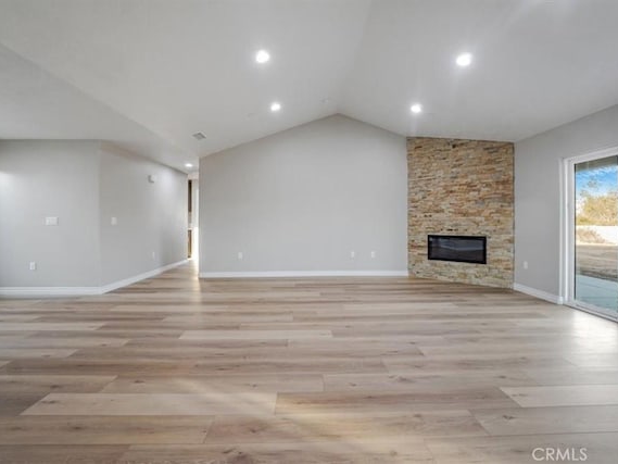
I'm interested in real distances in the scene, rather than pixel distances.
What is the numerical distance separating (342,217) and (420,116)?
2481mm

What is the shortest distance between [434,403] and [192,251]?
379 inches

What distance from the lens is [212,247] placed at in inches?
269

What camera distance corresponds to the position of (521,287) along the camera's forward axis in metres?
5.37

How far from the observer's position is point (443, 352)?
9.27ft

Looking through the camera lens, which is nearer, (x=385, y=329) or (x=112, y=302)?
(x=385, y=329)

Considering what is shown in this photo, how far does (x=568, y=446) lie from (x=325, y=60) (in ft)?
14.8

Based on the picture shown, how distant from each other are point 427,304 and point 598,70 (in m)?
3.19

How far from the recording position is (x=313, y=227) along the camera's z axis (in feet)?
22.7

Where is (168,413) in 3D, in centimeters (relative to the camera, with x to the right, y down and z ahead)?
(-84, 109, 193)

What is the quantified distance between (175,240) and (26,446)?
710 cm

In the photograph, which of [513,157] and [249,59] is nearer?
[249,59]

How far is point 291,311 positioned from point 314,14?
11.2 feet

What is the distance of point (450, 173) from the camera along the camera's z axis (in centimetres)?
634

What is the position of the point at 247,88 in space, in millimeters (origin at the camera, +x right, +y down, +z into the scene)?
(-869, -2016, 4505)

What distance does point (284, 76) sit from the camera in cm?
446

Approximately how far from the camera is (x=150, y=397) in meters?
2.12

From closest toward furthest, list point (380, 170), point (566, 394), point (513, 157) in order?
1. point (566, 394)
2. point (513, 157)
3. point (380, 170)

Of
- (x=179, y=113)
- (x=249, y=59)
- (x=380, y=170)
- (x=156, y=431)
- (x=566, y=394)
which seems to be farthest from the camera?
(x=380, y=170)

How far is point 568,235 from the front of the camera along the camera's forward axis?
455cm

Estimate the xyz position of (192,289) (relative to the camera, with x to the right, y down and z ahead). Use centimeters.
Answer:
(-201, 100, 555)

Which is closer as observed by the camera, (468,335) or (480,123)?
(468,335)

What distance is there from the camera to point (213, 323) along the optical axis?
3.69m
